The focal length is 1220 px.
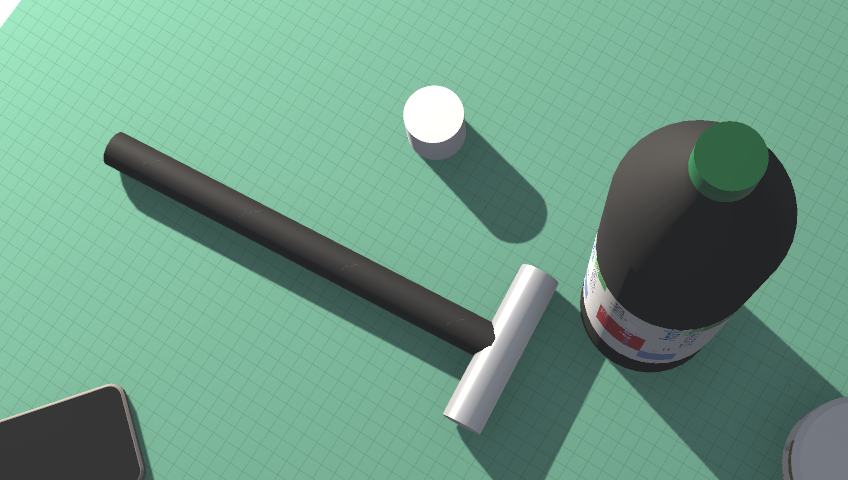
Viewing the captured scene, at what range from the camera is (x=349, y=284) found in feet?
2.60

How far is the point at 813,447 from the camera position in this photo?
0.73 m

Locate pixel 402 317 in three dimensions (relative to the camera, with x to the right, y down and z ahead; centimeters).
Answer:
(-1.4, 5.0, 78.9)

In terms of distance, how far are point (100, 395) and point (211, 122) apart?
20.1 centimetres

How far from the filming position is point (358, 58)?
2.797ft

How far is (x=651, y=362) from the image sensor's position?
74.4 centimetres

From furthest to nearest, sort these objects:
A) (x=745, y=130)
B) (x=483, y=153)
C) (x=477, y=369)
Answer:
(x=483, y=153) → (x=477, y=369) → (x=745, y=130)

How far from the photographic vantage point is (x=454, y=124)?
798 mm

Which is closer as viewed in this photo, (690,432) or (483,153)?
(690,432)

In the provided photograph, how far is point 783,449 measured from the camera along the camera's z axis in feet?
2.50

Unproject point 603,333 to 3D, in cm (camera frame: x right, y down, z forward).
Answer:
(10.8, 5.6, 73.5)

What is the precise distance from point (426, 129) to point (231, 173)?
14.2 centimetres

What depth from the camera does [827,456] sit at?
730 mm

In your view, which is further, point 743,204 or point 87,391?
point 87,391

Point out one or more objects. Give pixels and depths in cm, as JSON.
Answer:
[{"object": "cylinder", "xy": [435, 122], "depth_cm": 79.9}, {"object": "bottle", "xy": [684, 241], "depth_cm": 53.5}]

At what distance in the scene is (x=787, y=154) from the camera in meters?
0.81

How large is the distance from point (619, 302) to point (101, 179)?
1.286ft
